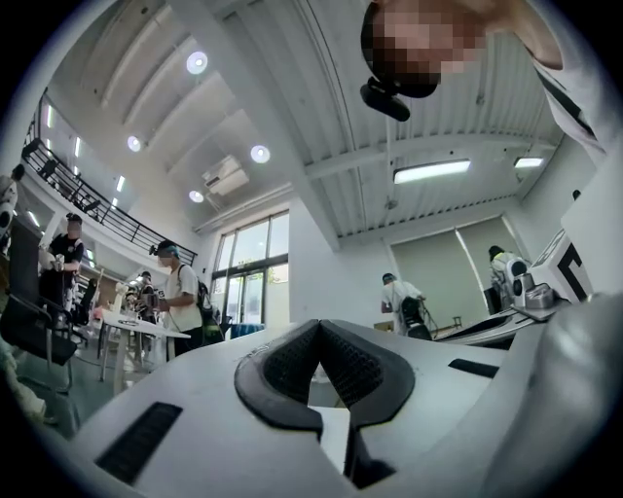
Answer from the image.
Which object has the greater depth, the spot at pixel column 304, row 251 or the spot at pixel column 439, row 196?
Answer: The spot at pixel column 304, row 251.
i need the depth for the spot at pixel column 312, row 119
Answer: 3.9 ft.
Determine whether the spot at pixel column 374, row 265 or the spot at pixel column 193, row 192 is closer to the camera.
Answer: The spot at pixel column 374, row 265.
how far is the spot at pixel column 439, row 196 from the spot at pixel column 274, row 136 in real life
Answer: 9.5 ft.
